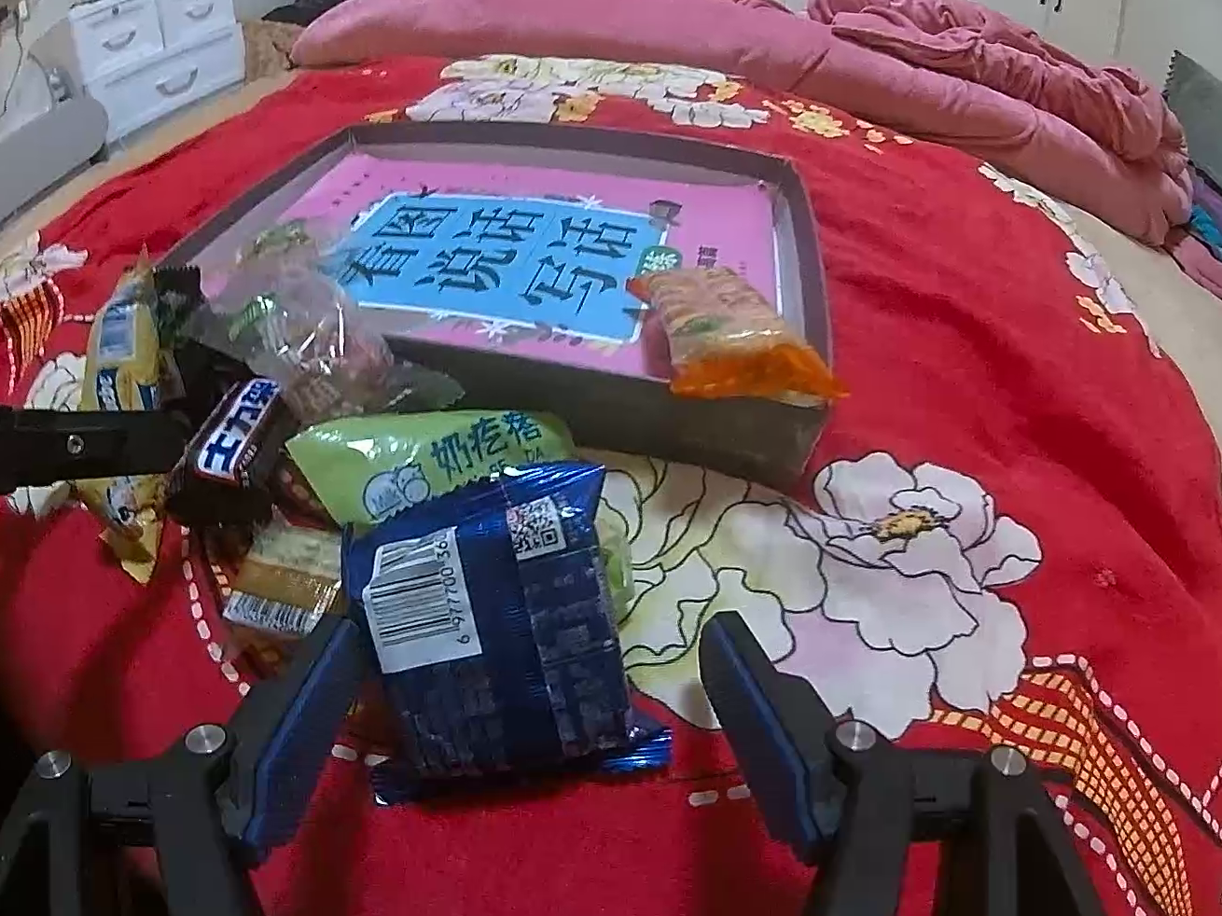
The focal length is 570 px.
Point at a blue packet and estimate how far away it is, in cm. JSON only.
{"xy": [481, 602], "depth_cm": 11.4}
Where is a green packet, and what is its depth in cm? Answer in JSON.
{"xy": [367, 467], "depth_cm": 14.6}
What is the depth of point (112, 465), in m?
0.127
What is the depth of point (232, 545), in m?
0.165
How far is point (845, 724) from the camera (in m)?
0.073
